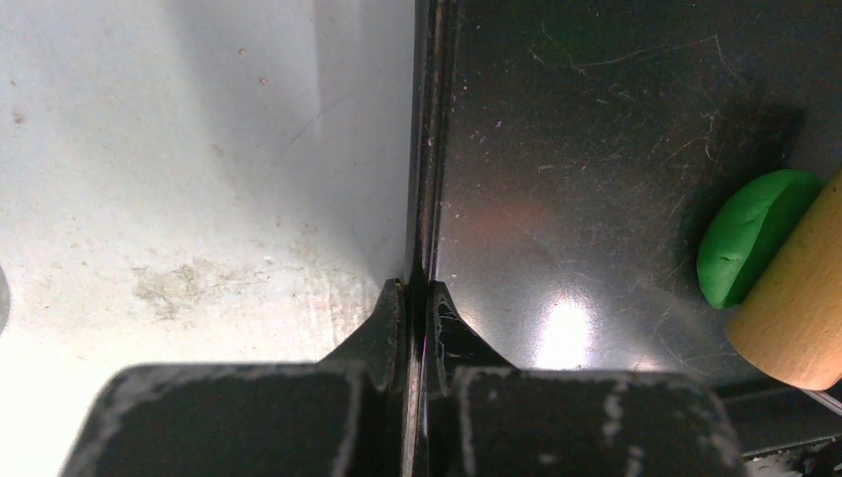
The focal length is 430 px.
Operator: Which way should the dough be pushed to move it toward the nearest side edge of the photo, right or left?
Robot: right
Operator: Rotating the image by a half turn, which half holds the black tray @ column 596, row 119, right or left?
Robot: left
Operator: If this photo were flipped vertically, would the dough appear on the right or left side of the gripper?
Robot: right
